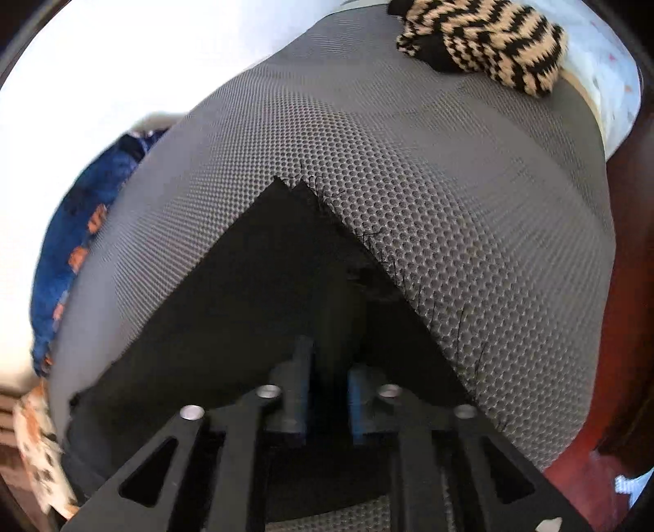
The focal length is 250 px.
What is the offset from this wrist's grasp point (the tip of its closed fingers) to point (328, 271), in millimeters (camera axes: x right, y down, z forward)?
(0, -39, 7)

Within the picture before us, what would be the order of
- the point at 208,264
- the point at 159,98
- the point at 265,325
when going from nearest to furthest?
the point at 265,325 < the point at 208,264 < the point at 159,98

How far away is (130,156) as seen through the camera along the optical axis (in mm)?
291

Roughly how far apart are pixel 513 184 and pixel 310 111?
0.181 metres

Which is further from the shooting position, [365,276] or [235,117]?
[235,117]

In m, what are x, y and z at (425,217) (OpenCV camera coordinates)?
(0.055, -0.033, 0.130)

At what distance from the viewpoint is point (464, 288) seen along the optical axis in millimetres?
111

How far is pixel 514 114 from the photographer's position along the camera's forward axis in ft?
0.523

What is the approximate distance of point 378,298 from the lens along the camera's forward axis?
0.123 metres

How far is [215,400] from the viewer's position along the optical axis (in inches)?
5.13

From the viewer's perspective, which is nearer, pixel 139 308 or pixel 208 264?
pixel 208 264

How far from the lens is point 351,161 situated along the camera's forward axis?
0.526 feet

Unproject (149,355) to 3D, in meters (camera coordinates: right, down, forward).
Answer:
(-0.141, 0.063, 0.157)

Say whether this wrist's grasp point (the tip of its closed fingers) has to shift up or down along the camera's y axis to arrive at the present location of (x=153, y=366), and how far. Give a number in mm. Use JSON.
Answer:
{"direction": "down", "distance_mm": 32}

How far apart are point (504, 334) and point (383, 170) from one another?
119mm

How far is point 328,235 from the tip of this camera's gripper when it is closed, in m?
0.062

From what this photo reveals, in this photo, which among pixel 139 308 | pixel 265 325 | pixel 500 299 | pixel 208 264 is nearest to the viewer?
pixel 500 299

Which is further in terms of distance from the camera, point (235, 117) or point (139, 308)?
point (235, 117)

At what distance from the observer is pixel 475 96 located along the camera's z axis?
174mm

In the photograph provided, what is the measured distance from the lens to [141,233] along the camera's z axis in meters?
0.238

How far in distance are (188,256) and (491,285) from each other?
0.707 ft

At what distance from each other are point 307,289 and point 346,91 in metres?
0.204

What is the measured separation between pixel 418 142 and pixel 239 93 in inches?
10.53

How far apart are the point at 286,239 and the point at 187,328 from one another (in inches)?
3.72

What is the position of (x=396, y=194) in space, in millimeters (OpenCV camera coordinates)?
(42, -49, 139)

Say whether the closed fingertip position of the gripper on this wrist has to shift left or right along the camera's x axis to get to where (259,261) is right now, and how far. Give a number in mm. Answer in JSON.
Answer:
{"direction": "left", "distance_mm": 43}

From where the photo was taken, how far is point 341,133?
17.1 cm
